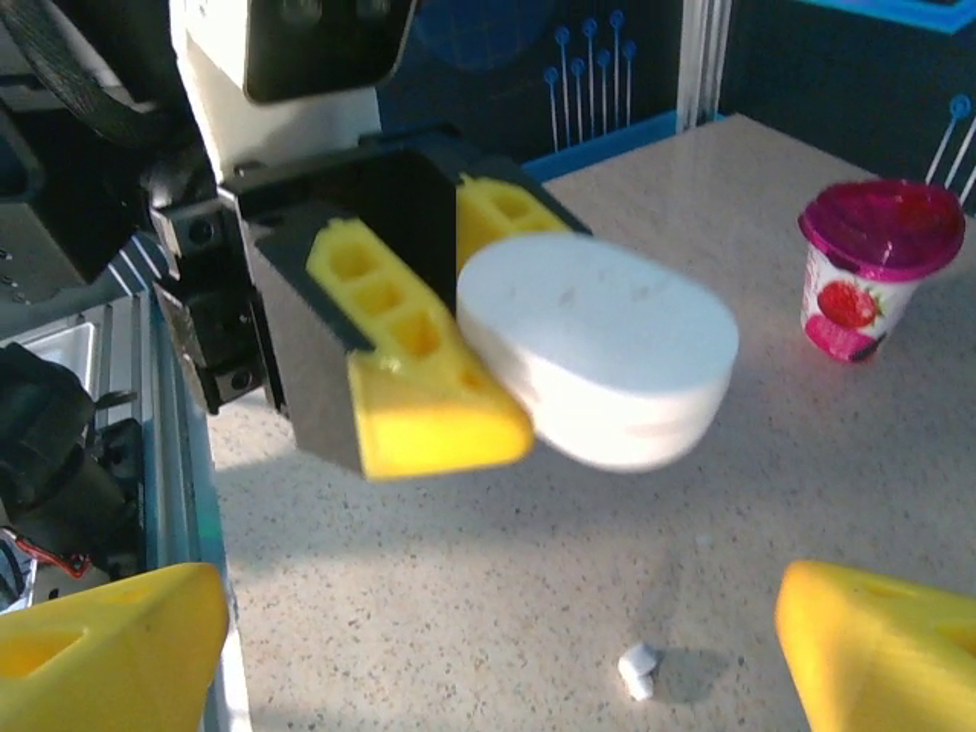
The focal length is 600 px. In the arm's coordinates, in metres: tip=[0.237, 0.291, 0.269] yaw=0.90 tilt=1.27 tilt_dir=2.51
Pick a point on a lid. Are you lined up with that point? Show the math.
Lid: pixel (879, 229)
Going straight down, the gripper lands: below the image
Offset right in the image ≈ 0.232 m
Offset up in the image ≈ 0.298 m
Image right, in the arm's axes = (cos(yaw), sin(yaw)) = (cos(0.90), sin(0.90)) = (0.622, 0.783)
Image up, in the arm's axes = (-sin(yaw), cos(yaw)) = (-0.783, 0.622)
Move = offset right × image right + offset up × image up = 0.232 × (0.622, 0.783) + 0.298 × (-0.783, 0.622) = (-0.089, 0.367) m
Goal = tip + move = (0.237, 0.291) + (-0.089, 0.367) = (0.148, 0.658) m
Length of the move = √((-0.089)² + 0.367²) = 0.378 m
Lined up (within 0.02 m)? 0.378 ≥ 0.02, so no
